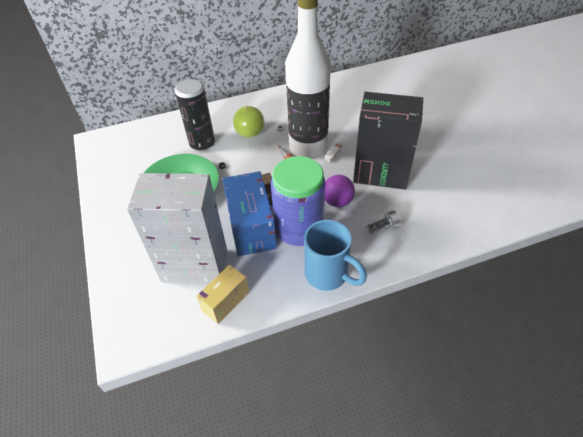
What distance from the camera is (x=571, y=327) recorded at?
4.778 feet

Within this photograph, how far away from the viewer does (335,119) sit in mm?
981

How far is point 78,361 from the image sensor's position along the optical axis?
1.437 meters

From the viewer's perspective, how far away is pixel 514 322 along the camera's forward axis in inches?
58.00

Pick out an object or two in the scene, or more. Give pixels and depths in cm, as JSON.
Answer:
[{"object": "can", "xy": [195, 114], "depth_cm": 85.9}, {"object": "USB stick", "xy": [333, 152], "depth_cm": 90.4}, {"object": "ball", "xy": [339, 191], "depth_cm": 78.5}, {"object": "jar", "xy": [297, 197], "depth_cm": 68.3}]

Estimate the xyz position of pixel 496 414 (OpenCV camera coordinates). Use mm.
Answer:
(567, 543, 1301)

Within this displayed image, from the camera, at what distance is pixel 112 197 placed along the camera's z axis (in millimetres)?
861

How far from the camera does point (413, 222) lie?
80.1 centimetres

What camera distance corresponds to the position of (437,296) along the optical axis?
1538 millimetres

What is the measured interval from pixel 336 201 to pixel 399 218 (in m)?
0.108

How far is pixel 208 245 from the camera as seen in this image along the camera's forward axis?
658 millimetres

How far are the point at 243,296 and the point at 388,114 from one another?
0.361 m

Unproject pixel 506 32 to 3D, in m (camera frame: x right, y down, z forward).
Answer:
(0.536, -0.463, 1.172)

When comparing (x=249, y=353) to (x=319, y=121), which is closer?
(x=319, y=121)

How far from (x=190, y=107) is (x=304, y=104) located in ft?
0.681

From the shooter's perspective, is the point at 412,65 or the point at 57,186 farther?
the point at 57,186

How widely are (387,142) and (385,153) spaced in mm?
24

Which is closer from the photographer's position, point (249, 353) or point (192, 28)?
point (192, 28)
